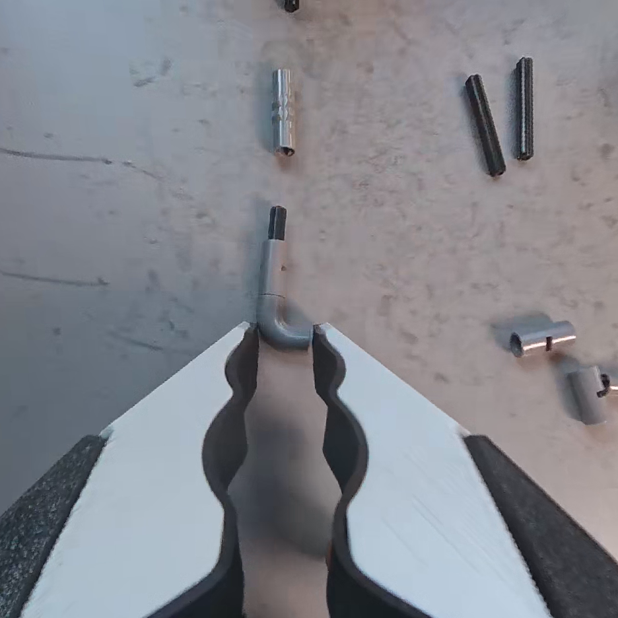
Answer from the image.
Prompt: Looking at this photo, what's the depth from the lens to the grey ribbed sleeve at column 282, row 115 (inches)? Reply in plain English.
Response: 6.5 inches.

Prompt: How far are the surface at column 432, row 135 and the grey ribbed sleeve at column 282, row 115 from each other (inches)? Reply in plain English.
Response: Just about 1.8 inches.

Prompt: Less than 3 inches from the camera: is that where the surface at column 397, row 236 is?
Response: no

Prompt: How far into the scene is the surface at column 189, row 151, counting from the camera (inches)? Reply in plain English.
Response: It's about 6.6 inches away.

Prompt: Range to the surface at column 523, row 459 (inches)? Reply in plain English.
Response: The camera is 6.0 inches from the surface at column 523, row 459.

